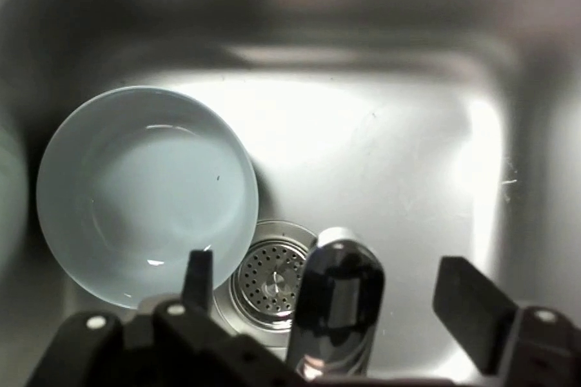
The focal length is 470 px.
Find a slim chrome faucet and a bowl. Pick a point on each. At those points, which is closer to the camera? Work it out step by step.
Slim chrome faucet: at (343, 274), depth ~ 14.9 cm
Bowl: at (148, 188), depth ~ 44.8 cm
Compare the depths: 14.9 < 44.8
Answer: slim chrome faucet
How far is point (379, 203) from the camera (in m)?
0.427
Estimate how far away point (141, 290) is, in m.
0.419
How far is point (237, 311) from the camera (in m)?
0.451
